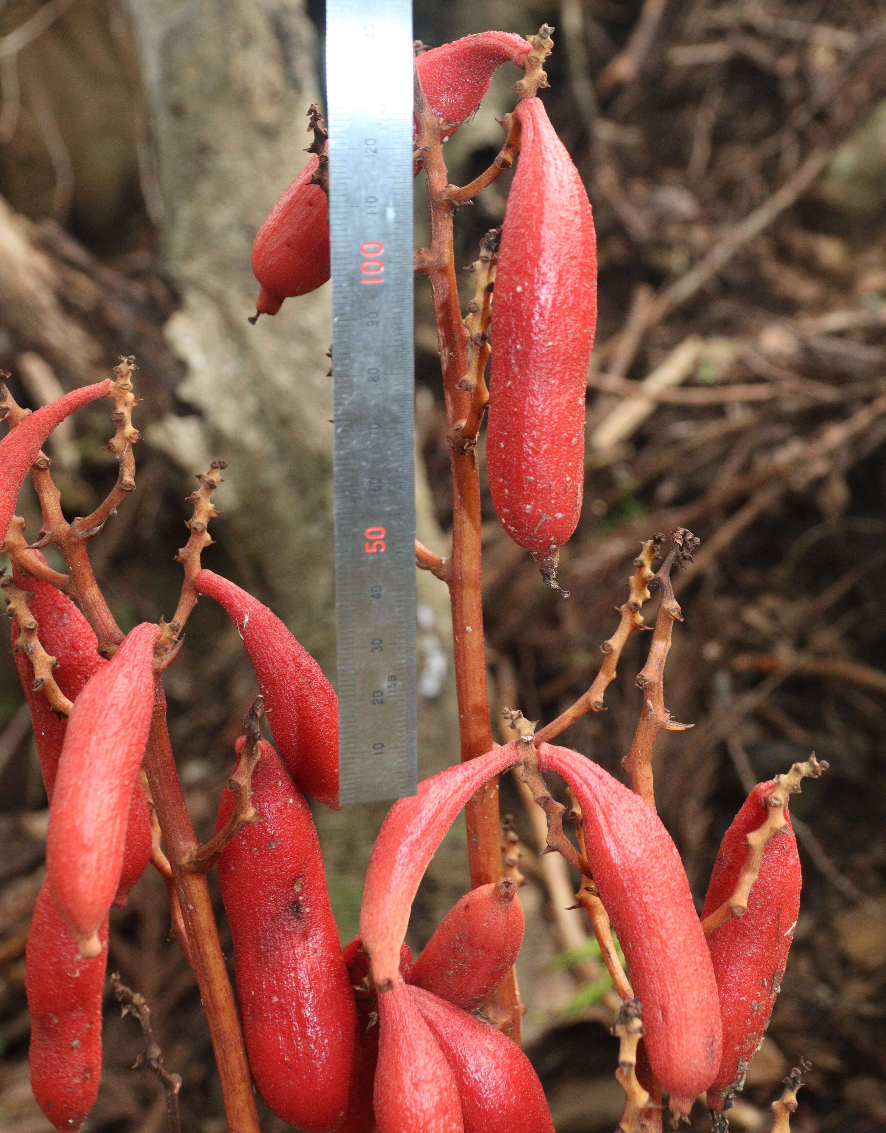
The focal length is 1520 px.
Q1. I want to know how far the elongated red fruit @ <541, 343> is from the camera. I need it in mm.
A1. About 269 millimetres

Q2. What is the Euclidean distance between the branching stem @ <462, 529> and the dry twig @ <656, 674>? I need it in mm.
A2. About 47 millimetres

Q3. Can you tell how far the dry twig @ <656, 674> is from the camera? I need it in mm.
A3. About 288 millimetres

Q4. Work out how far the elongated red fruit @ <541, 343> is from the spot at <449, 95>. I need it in mm.
A4. About 55 millimetres

Q5. What's the camera depth reading for the branching stem @ <462, 529>? I need it in mm.
A5. About 298 millimetres

